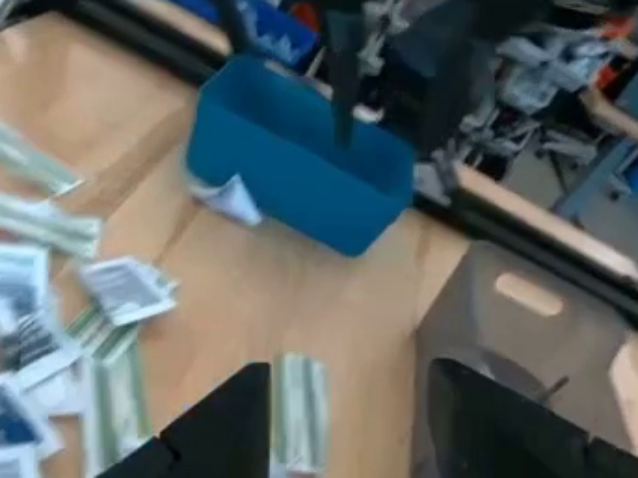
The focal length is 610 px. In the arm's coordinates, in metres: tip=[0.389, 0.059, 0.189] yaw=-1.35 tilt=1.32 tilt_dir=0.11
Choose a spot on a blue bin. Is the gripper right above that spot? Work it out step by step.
Blue bin: at (302, 153)
Where the gripper would land: below the image
Error right in the image ~ 0.042 m
Error up in the image ~ 0.345 m
Image right, in the arm's axes = (cos(yaw), sin(yaw)) = (cos(-1.35), sin(-1.35)) = (0.219, -0.976)
Image up, in the arm's axes = (-sin(yaw), cos(yaw)) = (0.976, 0.219)
Move = error right * image right + error up * image up = 0.042 * (0.219, -0.976) + 0.345 * (0.976, 0.219) = (0.346, 0.035) m
Goal = tip + move = (0.389, 0.059) + (0.346, 0.035) = (0.735, 0.094) m
Distance to move = sqrt(0.346**2 + 0.035**2) = 0.348 m
Lined up (within 0.02 m)? 0.348 >= 0.02, so no
